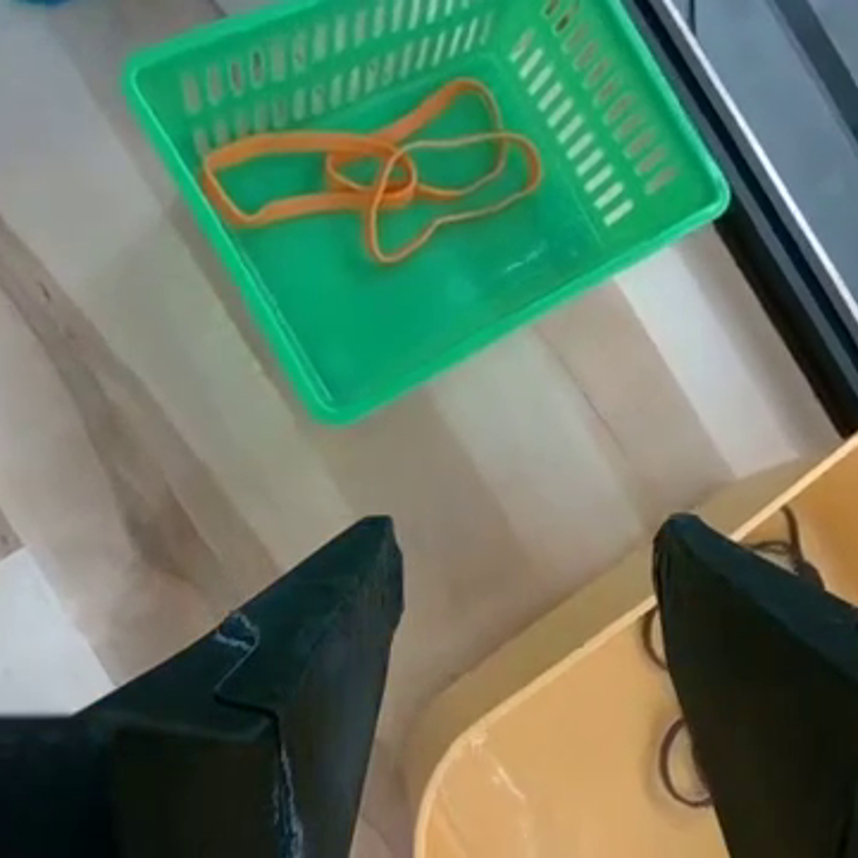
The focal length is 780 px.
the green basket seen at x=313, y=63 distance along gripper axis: 169 mm.
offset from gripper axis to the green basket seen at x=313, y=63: 58 mm left, 75 mm up.
